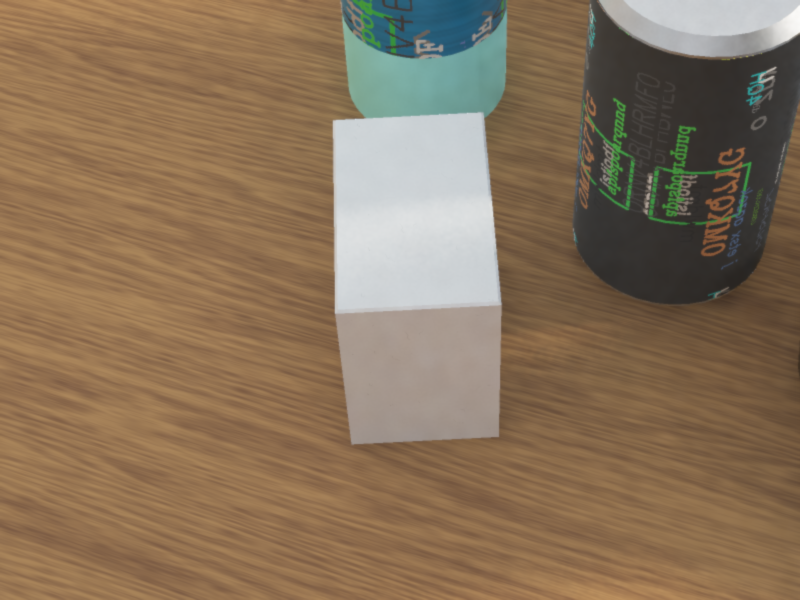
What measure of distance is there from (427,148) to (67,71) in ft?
0.634

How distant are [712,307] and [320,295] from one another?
0.435ft

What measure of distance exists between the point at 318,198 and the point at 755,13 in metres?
0.185

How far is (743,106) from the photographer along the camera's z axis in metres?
0.437

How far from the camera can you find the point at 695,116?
1.439ft

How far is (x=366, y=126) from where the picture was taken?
47.3cm

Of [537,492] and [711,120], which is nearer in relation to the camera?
[711,120]

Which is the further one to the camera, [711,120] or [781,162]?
[781,162]

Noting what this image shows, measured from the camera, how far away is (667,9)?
42.6cm

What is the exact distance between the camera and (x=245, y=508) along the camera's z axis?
47.5 centimetres

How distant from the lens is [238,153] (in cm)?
56.6

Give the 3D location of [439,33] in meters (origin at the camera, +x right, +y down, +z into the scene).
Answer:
(0.014, -0.092, 0.526)

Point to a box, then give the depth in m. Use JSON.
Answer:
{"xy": [416, 278], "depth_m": 0.437}

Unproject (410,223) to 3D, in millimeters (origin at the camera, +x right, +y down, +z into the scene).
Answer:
(3, -22, 449)

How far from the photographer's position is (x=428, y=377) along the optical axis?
45.8 centimetres

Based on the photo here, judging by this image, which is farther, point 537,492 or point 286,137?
point 286,137

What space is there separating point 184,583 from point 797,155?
0.267 meters

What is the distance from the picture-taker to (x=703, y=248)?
1.597 feet
